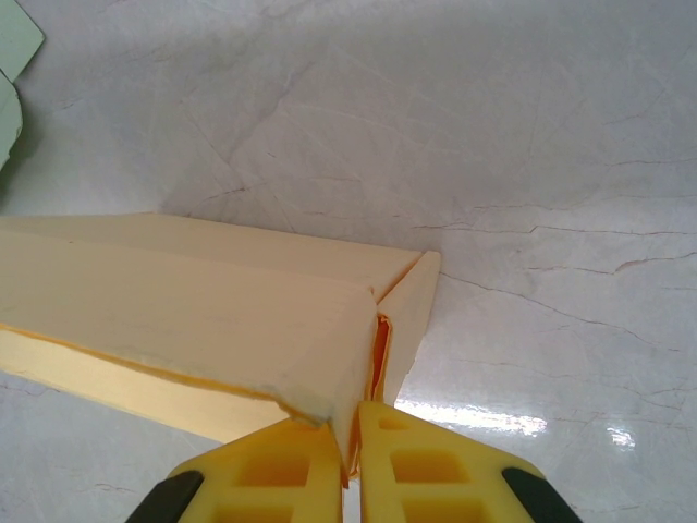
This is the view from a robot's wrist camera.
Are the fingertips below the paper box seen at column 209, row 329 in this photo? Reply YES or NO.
YES.

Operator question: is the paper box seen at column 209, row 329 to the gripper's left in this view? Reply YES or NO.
YES.

